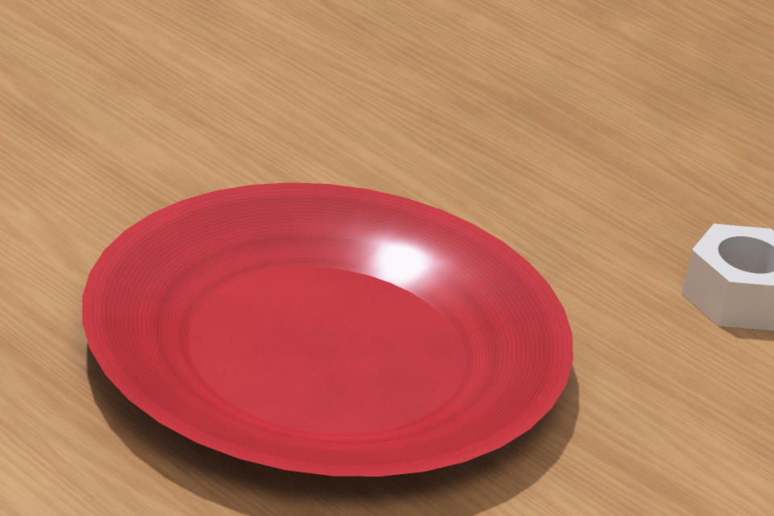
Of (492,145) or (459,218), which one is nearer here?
(459,218)

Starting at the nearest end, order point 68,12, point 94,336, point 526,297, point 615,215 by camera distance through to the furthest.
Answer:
point 94,336, point 526,297, point 615,215, point 68,12

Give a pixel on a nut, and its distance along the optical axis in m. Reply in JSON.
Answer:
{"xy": [734, 276], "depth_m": 0.752}

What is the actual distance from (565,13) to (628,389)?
11.19 inches

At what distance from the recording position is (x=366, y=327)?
28.64 inches

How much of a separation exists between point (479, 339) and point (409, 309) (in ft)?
0.101

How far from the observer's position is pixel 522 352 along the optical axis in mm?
712

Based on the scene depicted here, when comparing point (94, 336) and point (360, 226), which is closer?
point (94, 336)

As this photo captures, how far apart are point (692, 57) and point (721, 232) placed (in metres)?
0.180

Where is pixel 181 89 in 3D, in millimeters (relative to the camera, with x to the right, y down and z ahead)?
(-86, -70, 859)

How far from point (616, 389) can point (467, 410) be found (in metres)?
0.065

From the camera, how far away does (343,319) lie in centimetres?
73.0

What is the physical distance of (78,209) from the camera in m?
0.775

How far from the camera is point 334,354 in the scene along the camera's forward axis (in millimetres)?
712

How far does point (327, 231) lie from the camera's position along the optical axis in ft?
2.505

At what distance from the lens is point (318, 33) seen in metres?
0.913

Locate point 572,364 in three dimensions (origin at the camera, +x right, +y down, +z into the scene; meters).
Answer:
(0.063, 0.036, 0.702)

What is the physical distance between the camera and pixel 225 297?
733 millimetres
